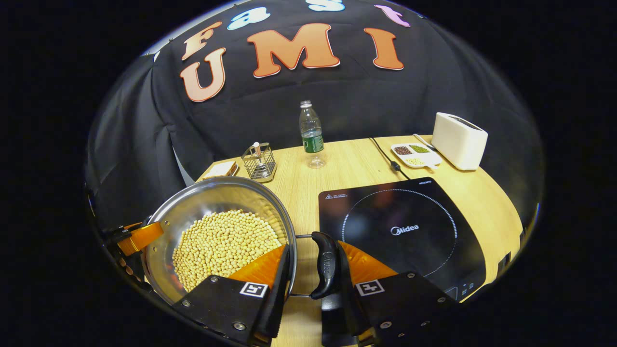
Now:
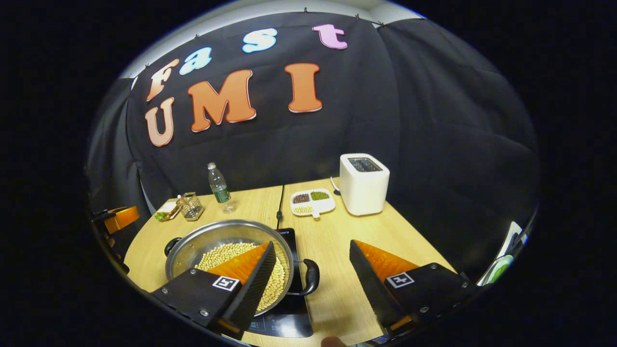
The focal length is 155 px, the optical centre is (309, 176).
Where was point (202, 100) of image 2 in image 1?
[269, 46]
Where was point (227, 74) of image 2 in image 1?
[298, 25]
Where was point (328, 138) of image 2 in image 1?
[410, 97]
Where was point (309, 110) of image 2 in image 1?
[392, 68]
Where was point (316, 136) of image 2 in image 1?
[400, 93]
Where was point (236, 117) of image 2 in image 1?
[316, 63]
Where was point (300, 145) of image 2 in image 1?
[385, 100]
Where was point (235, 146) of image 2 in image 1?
[313, 94]
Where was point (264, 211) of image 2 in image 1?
[368, 164]
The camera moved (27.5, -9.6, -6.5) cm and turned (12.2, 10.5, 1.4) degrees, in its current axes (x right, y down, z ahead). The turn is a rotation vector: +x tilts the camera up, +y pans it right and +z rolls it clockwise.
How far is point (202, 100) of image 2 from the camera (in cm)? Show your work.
Same point in image 1: (269, 46)
Lens distortion: too large to triangulate
Depth by eye ≈ 55.6 cm
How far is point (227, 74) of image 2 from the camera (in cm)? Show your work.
Same point in image 1: (298, 25)
Lens distortion: too large to triangulate
Depth by eye ≈ 53.1 cm
